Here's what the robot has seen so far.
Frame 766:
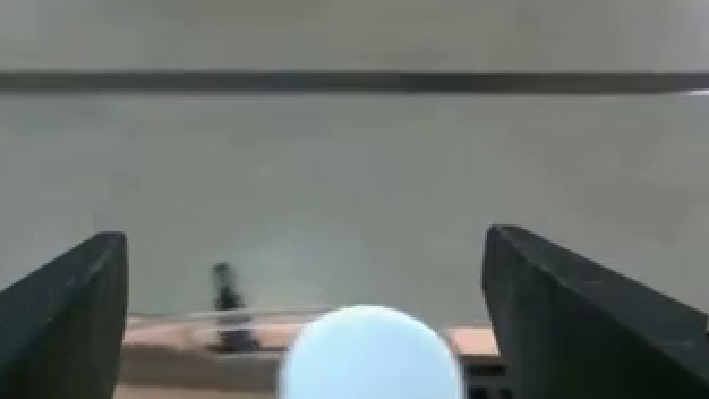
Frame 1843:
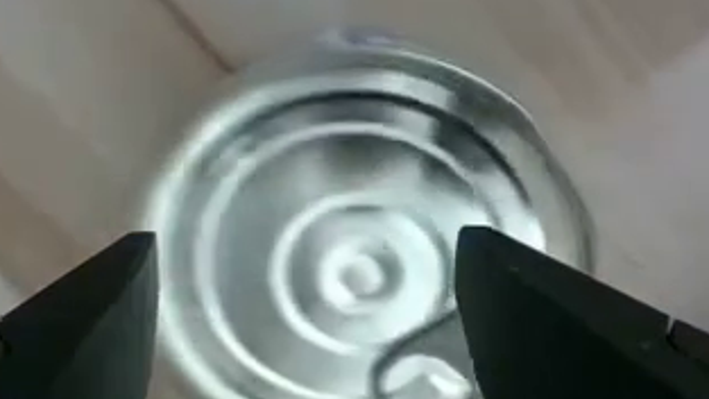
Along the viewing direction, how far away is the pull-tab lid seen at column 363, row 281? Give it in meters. 0.18
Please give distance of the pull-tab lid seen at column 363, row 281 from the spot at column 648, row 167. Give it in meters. 0.07
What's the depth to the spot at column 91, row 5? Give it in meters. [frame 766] 2.00
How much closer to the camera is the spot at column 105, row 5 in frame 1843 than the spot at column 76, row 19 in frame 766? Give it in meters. 1.80
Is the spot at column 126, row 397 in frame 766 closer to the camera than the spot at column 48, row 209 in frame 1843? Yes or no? No
